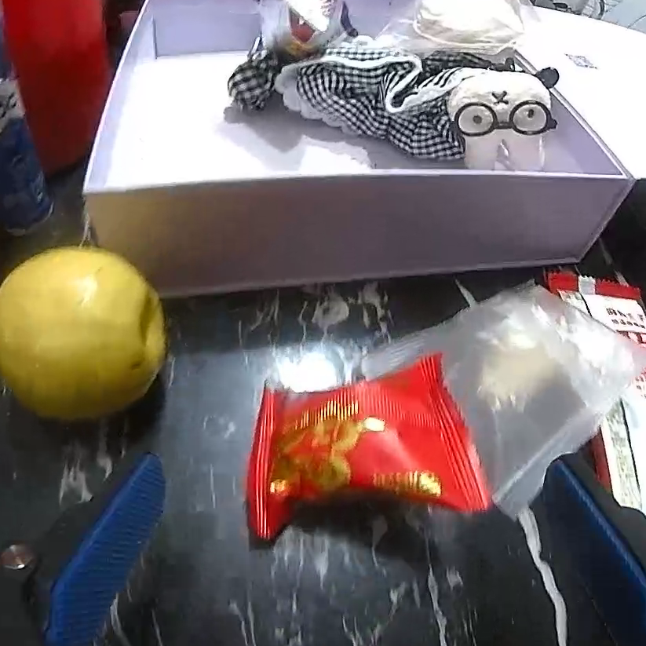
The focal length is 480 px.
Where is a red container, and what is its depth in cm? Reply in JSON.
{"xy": [70, 52], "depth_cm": 17.6}
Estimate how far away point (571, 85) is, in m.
0.227
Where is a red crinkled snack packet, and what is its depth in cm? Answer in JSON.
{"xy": [384, 436], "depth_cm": 12.2}
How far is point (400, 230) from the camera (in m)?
0.181
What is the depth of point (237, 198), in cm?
15.0
